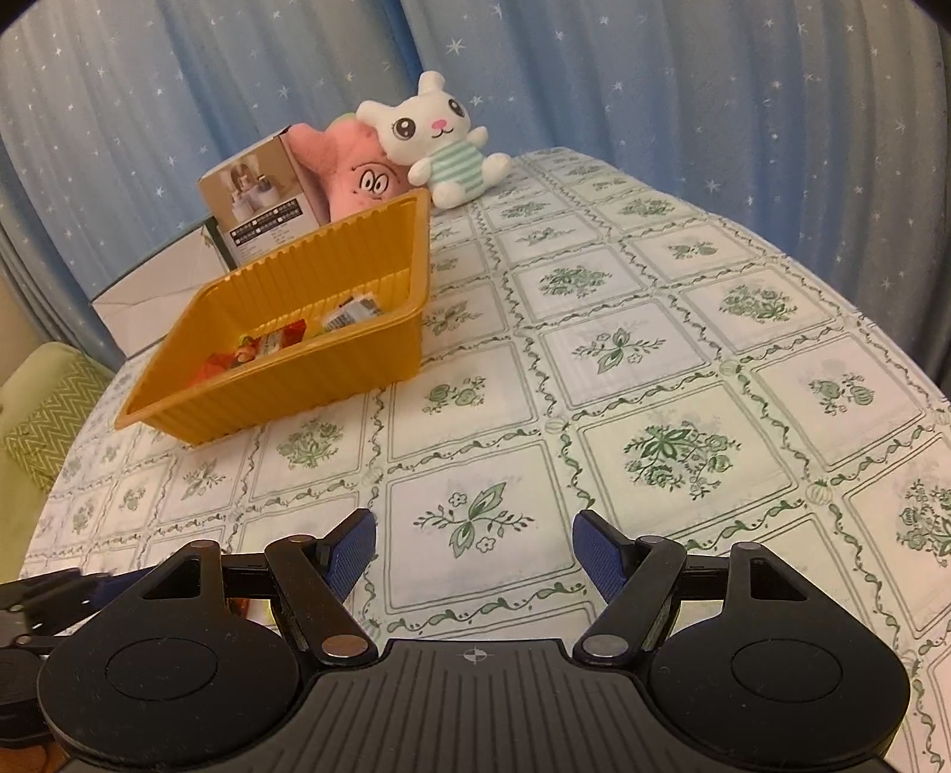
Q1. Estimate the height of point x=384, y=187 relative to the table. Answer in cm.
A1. 5.3 centimetres.

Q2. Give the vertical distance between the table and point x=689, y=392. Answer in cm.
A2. 0.0 centimetres.

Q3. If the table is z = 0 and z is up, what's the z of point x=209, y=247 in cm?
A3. 9.1 centimetres.

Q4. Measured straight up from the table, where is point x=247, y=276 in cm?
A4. 6.1 centimetres.

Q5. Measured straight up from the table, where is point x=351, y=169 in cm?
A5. 9.2 centimetres.

